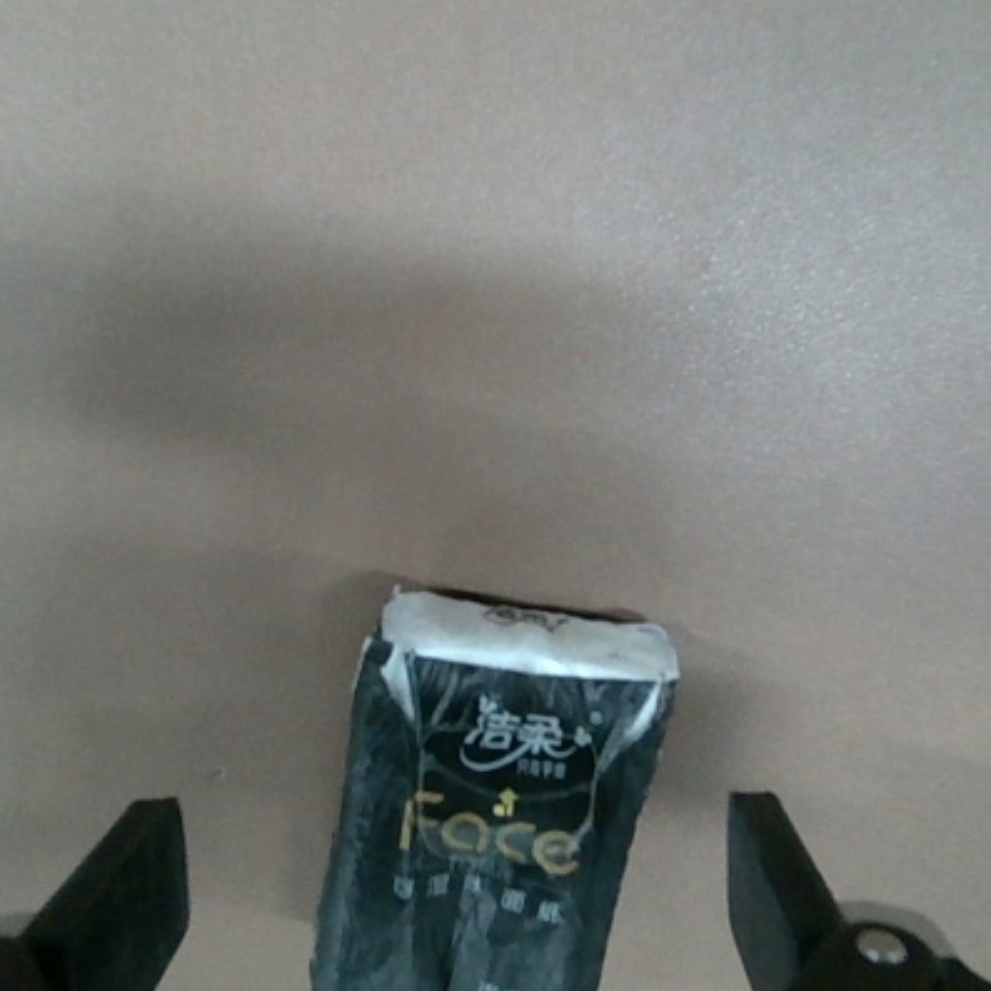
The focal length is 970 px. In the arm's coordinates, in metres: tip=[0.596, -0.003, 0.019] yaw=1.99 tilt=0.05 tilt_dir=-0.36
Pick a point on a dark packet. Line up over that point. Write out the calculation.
Dark packet: at (493, 834)
Going straight down, the gripper lands at: (456, 817)
Offset right in the image ~ 0.007 m
Offset up in the image ~ -0.002 m
Image right, in the arm's axes = (cos(yaw), sin(yaw)) = (cos(1.99), sin(1.99)) = (-0.407, 0.913)
Image up, in the arm's axes = (-sin(yaw), cos(yaw)) = (-0.913, -0.407)
Move = offset right * image right + offset up * image up = 0.007 * (-0.407, 0.913) + (-0.002) * (-0.913, -0.407) = (-0.001, 0.007) m
Goal = tip + move = (0.596, -0.003) + (-0.001, 0.007) = (0.595, 0.004) m
Length of the move = sqrt((-0.001)**2 + 0.007**2) = 0.007 m
Lined up before the move (within 0.02 m)? 0.007 < 0.02, so yes
